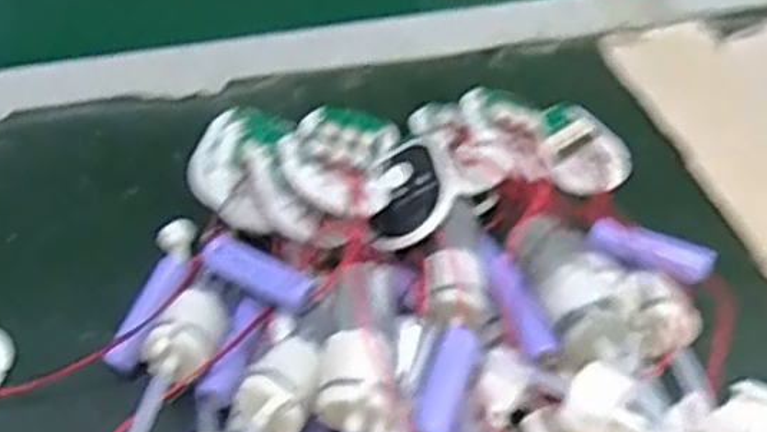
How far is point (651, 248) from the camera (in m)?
0.40
